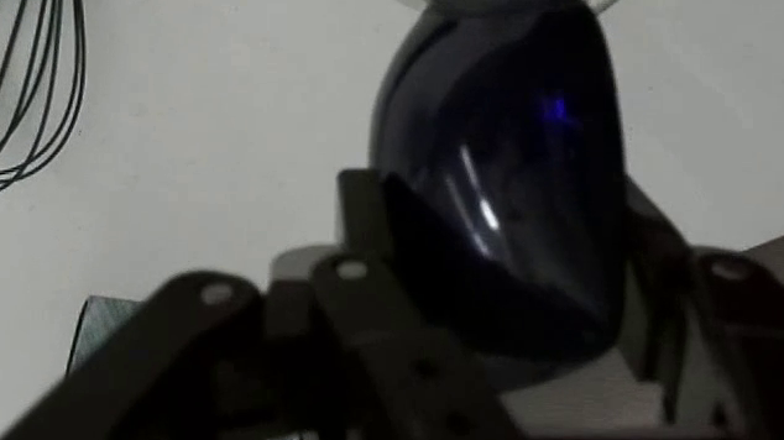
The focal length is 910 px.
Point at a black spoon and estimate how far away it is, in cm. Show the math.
Position in the image: (494, 126)
Edge pixels: (373, 125), (611, 69)
Size in the image = √((611 − 373)² + (125 − 69)²) = 244 px
Real size ≈ 4.2 cm
Distance from the camera = focal length × real size ÷ size in the image = 910 × 4.2 ÷ 244 = 15.7 cm
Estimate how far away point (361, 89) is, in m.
0.42
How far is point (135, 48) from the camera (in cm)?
40.9
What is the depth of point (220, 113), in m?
0.43
